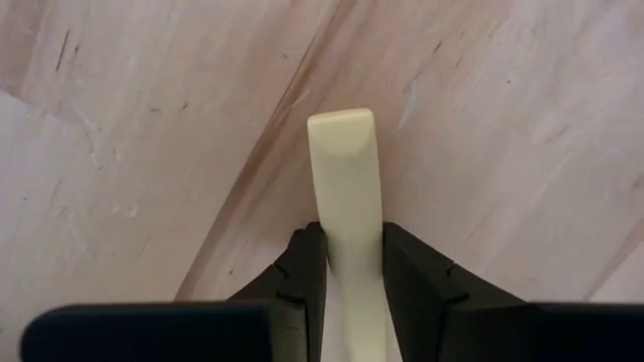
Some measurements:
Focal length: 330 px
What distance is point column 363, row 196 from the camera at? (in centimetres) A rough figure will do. I'd say 9 centimetres.
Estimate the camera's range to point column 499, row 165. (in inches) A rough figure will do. I'd say 4 inches.
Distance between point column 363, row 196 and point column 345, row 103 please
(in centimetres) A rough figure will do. I'd say 3 centimetres.
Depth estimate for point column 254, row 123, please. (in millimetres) Somewhere near 97 millimetres.
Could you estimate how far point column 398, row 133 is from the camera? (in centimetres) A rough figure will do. Looks like 10 centimetres.
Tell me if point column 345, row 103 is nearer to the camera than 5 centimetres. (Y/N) N
